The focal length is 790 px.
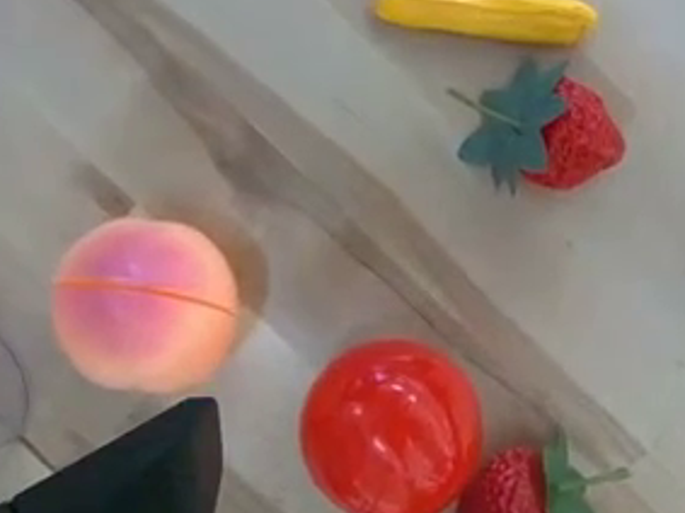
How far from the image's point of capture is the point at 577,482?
0.809 ft

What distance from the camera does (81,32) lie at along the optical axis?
258 millimetres

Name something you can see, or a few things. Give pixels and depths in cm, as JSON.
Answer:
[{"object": "red tomato", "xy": [388, 429], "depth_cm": 22.2}]

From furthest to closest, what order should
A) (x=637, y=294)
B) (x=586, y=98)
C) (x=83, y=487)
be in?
(x=637, y=294) → (x=586, y=98) → (x=83, y=487)

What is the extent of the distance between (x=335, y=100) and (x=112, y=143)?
0.072 m

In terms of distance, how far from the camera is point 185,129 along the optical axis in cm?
25.8

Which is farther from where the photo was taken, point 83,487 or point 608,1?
point 608,1

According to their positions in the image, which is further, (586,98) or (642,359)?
(642,359)

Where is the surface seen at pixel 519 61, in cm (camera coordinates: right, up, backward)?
(5.5, 6.1, -24.7)

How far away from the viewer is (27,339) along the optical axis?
0.268 metres

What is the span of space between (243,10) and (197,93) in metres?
0.029

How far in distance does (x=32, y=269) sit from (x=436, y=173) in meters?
0.135

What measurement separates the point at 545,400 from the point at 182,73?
0.514ft

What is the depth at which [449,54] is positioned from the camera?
0.248m

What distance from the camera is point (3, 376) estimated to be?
10.61 inches

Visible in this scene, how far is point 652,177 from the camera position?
0.246 m

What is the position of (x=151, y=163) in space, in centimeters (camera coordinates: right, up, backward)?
(-6.0, 2.9, -25.9)

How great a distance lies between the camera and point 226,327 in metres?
0.234
